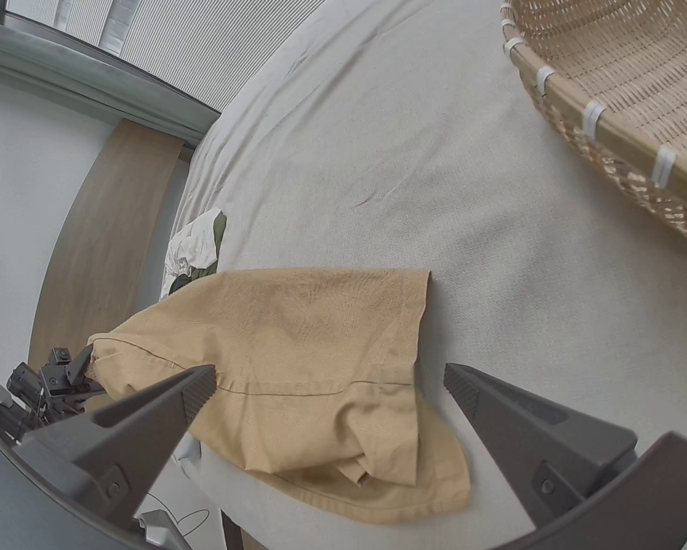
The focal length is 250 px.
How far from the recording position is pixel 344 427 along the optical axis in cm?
14.2

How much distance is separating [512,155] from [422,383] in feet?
0.614

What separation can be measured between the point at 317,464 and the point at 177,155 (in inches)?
59.33

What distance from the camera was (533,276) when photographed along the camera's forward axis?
14.0 centimetres

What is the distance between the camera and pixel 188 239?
0.568 metres

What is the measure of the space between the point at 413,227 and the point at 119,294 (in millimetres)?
1113

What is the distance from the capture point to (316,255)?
0.291 metres

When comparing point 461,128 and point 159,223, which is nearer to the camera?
point 461,128

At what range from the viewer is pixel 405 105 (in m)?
0.238

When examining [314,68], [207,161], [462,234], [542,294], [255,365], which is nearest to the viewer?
[542,294]

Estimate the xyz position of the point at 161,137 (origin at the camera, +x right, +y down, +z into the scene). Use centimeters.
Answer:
(-101.1, -73.6, 102.4)

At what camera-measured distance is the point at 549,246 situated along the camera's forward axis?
0.134m

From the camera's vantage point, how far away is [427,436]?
0.461 feet

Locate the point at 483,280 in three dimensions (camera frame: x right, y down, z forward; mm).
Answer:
(99, 5, 163)

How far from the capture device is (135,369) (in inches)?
7.49

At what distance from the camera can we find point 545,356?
0.126 metres

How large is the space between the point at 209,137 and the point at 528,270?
131.0cm

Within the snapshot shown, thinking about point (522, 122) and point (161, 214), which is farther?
point (161, 214)

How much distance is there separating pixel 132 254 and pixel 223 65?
0.977m

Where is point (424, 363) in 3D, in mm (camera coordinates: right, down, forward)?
(61, 67, 181)

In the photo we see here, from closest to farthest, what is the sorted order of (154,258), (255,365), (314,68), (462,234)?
(462,234)
(255,365)
(314,68)
(154,258)

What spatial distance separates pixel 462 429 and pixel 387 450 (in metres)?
0.066

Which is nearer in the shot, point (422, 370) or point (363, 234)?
point (422, 370)
